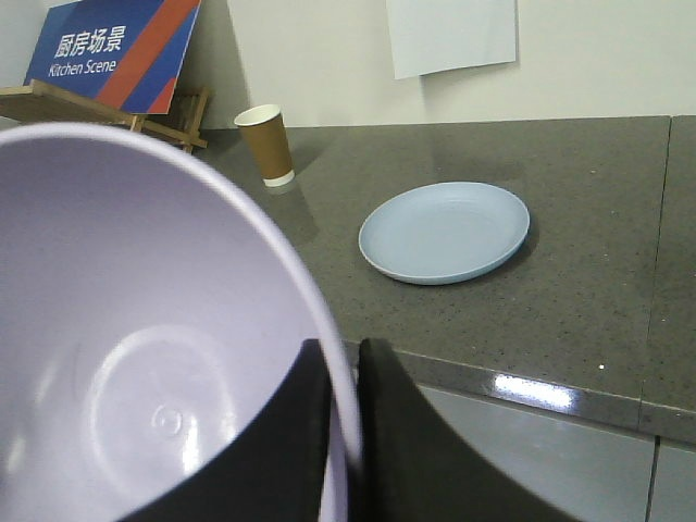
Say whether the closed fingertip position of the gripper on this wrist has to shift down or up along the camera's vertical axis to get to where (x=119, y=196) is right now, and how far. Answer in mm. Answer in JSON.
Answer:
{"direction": "up", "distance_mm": 42}

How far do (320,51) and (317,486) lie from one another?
1.136 metres

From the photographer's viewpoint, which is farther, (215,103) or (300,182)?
(215,103)

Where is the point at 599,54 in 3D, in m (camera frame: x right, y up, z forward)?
(0.412, 0.310, 0.883)

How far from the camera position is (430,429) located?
0.080 meters

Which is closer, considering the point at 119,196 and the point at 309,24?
the point at 119,196

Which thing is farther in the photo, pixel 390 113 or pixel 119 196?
pixel 390 113

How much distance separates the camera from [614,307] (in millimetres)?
567

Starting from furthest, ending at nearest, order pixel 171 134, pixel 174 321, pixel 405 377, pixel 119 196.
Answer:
pixel 171 134 > pixel 174 321 > pixel 119 196 > pixel 405 377

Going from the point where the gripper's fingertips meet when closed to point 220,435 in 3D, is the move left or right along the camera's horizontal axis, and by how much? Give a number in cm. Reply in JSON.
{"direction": "left", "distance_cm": 3.6}

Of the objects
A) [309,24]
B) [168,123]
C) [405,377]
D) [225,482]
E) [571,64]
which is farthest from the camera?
[168,123]

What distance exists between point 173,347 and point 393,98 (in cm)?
101.0

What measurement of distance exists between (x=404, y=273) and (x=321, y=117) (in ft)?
2.086

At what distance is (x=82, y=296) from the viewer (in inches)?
6.14

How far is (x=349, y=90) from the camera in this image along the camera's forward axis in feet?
3.737

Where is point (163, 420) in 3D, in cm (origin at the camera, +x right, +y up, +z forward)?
(-5.3, -5.1, 15.6)

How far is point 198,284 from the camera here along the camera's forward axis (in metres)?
0.153

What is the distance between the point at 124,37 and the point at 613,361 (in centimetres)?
114.2

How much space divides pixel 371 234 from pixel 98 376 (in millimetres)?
608

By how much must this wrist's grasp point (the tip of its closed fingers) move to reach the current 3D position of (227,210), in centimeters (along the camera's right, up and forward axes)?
(-3.0, 3.8, 1.3)

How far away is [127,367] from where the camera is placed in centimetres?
16.0

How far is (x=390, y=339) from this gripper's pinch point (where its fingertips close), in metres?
0.493

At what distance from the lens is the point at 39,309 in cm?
15.2

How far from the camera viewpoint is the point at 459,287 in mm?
651

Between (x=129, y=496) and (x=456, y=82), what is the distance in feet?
3.239

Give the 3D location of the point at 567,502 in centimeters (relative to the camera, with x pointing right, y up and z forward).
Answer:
(25.1, -29.7, 61.8)

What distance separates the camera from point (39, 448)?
150 millimetres
